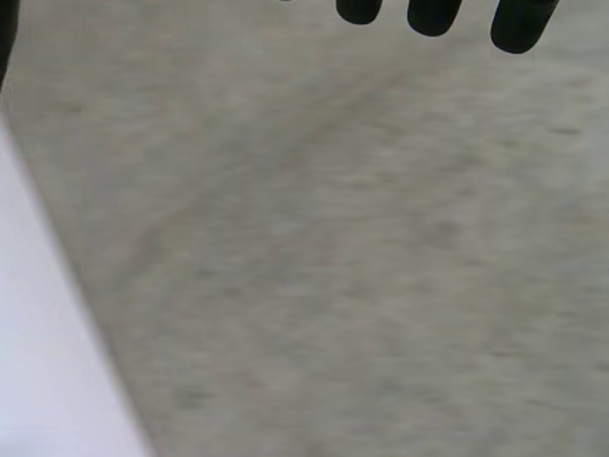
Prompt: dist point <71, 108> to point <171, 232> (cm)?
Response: Just about 23.9 cm.

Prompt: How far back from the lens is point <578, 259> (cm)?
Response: Its depth is about 58.9 cm.

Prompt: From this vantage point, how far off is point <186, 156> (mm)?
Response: That's 686 mm.

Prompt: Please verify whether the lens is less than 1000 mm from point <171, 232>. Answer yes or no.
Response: yes

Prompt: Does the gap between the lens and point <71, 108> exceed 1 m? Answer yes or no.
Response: no

